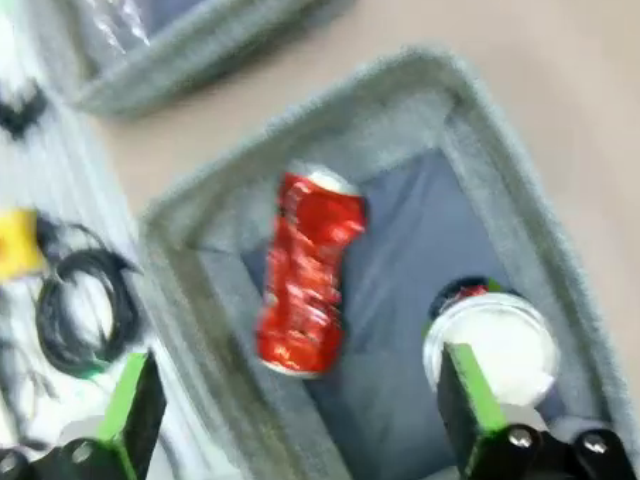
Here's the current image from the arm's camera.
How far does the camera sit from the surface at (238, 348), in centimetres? 34.9
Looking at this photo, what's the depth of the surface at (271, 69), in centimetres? 36.1
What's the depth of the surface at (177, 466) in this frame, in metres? 0.520
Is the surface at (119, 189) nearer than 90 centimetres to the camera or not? yes
